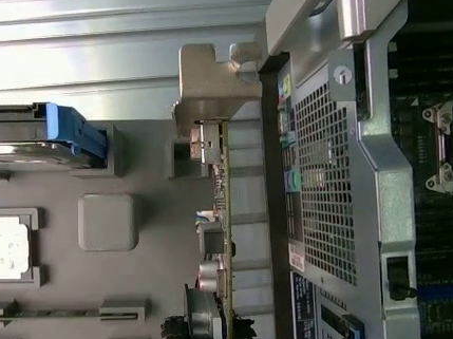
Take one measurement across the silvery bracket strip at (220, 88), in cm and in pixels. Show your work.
True span ~ 2.4 cm
Edge pixels: (180, 90), (260, 88)
Span in the image = sqrt((260 - 180)**2 + (90 - 88)**2) = 80 px
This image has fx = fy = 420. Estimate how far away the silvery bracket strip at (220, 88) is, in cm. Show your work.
Depth = focal length * true span / span in the image = 420 * 2.4 / 80 = 12.6 cm
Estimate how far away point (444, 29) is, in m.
0.326
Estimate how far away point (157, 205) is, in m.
0.346
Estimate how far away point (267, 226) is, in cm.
35.2
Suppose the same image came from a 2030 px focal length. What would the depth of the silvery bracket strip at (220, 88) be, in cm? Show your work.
Depth = focal length * true span / span in the image = 2030 * 2.4 / 80 = 60.9 cm
